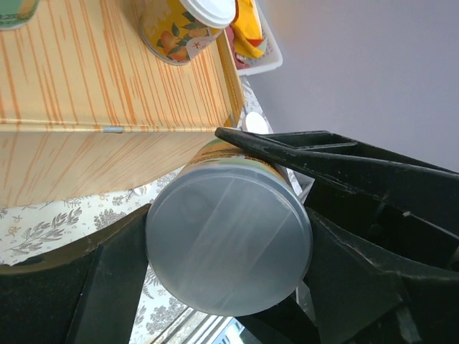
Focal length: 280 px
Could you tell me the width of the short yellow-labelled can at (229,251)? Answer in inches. roughly 2.8 inches
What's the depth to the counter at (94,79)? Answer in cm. roughly 21.8 centimetres
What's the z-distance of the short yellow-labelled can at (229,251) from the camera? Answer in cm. roughly 11.8 centimetres
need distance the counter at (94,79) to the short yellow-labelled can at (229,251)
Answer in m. roughly 0.183 metres
